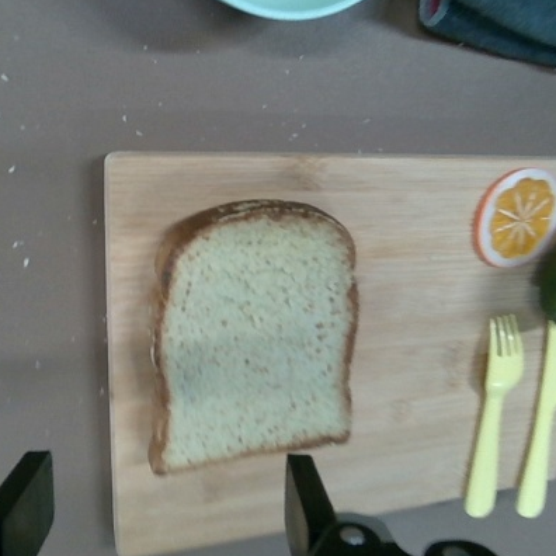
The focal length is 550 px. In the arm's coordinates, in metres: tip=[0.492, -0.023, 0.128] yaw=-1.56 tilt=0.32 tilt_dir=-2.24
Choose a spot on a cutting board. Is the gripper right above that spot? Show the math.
Cutting board: at (431, 295)
Where the gripper would land: (123, 325)
Error right in the image ≈ 0.178 m
Error up in the image ≈ 0.000 m
Image right, in the arm's axes = (cos(yaw), sin(yaw)) = (cos(-1.56), sin(-1.56)) = (0.011, -1.000)
Image up, in the arm's axes = (-sin(yaw), cos(yaw)) = (1.000, 0.011)
Move = error right * image right + error up * image up = 0.178 * (0.011, -1.000) + 0.000 * (1.000, 0.011) = (0.002, -0.178) m
Goal = tip + move = (0.492, -0.023) + (0.002, -0.178) = (0.494, -0.201) m
Length of the move = sqrt(0.002^2 + (-0.178)^2) = 0.178 m
Lined up (within 0.02 m)? 0.178 >= 0.02, so no
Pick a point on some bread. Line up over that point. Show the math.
Bread: at (256, 295)
Where the gripper would land: (123, 325)
Error right in the image ≈ 0.064 m
Error up in the image ≈ 0.015 m
Image right, in the arm's axes = (cos(yaw), sin(yaw)) = (cos(-1.56), sin(-1.56)) = (0.011, -1.000)
Image up, in the arm's axes = (-sin(yaw), cos(yaw)) = (1.000, 0.011)
Move = error right * image right + error up * image up = 0.064 * (0.011, -1.000) + 0.015 * (1.000, 0.011) = (0.016, -0.064) m
Goal = tip + move = (0.492, -0.023) + (0.016, -0.064) = (0.508, -0.087) m
Length of the move = sqrt(0.016^2 + (-0.064)^2) = 0.066 m
Lined up before the move (within 0.02 m)? 0.066 >= 0.02, so no
